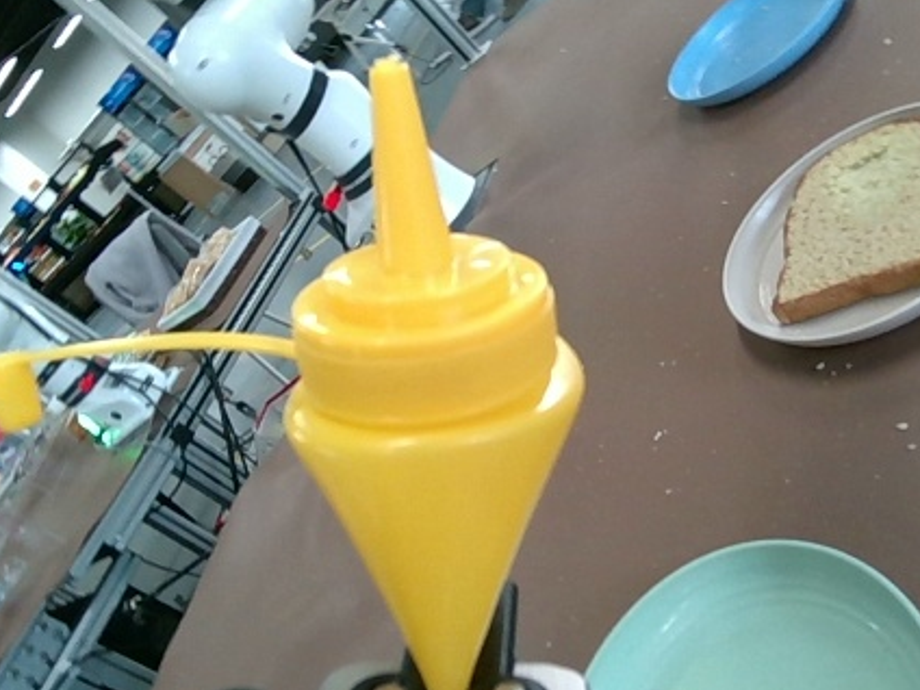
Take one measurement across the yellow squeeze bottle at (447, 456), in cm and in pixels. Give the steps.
Real size ≈ 3.8 cm
Edge pixels: (287, 413), (542, 482)
Size in the image = √((542 - 287)² + (482 - 413)²) = 264 px
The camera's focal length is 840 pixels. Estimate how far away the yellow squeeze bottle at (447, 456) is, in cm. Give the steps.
Distance = focal length × real size / size in the image = 840 × 3.8 / 264 = 12.1 cm
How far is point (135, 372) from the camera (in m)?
1.707
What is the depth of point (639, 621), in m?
0.442
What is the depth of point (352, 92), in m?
1.057
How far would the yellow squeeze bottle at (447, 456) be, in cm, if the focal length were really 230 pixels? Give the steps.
Distance = focal length × real size / size in the image = 230 × 3.8 / 264 = 3.3 cm
